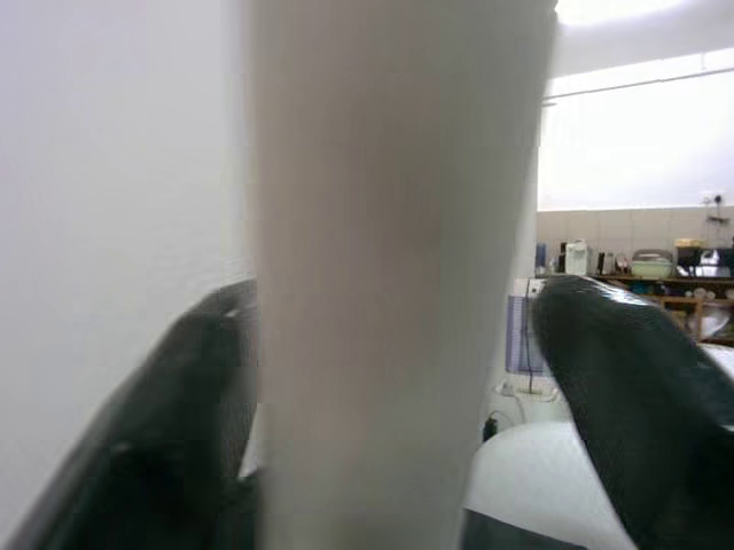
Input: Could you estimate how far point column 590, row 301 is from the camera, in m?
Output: Maybe 0.076 m.
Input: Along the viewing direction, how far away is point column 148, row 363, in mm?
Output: Roughly 64 mm.
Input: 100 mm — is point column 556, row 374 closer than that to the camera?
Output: yep
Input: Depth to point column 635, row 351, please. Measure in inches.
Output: It's roughly 2.6 in from the lens.
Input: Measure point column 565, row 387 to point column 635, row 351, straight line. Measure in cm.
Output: Around 1.8 cm.
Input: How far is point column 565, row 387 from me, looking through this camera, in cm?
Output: Maybe 8.2 cm.
